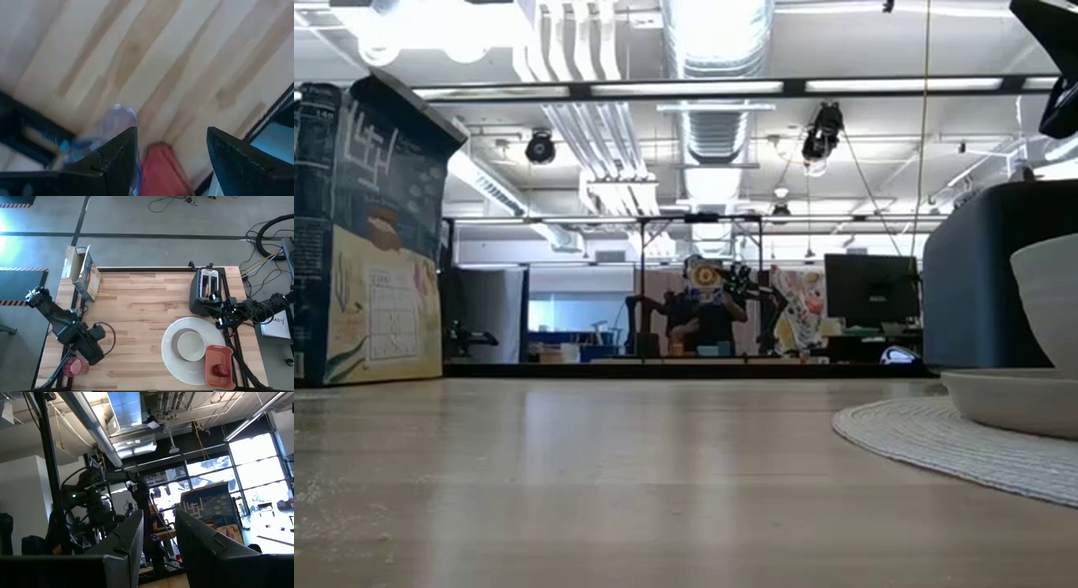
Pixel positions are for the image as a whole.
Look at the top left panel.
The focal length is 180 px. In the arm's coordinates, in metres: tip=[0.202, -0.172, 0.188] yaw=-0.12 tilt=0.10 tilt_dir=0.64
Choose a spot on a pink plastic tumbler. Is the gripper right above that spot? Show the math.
Pink plastic tumbler: pixel (163, 171)
Going straight down, the gripper lands at: (153, 80)
Gap right in the picture ~ 0.007 m
Gap up in the picture ~ -0.110 m
Picture right, in the arm's axes = (cos(yaw), sin(yaw)) = (cos(-0.12), sin(-0.12)) = (0.993, -0.120)
Picture up, in the arm's axes = (-sin(yaw), cos(yaw)) = (0.120, 0.993)
Move = gap right * picture right + gap up * picture up = 0.007 * (0.993, -0.120) + (-0.110) * (0.120, 0.993) = (-0.006, -0.110) m
Goal = tip + move = (0.202, -0.172) + (-0.006, -0.110) = (0.196, -0.282) m
Distance to move = sqrt((-0.006)**2 + (-0.110)**2) = 0.110 m
Lined up (within 0.02 m)? 0.110 >= 0.02, so no
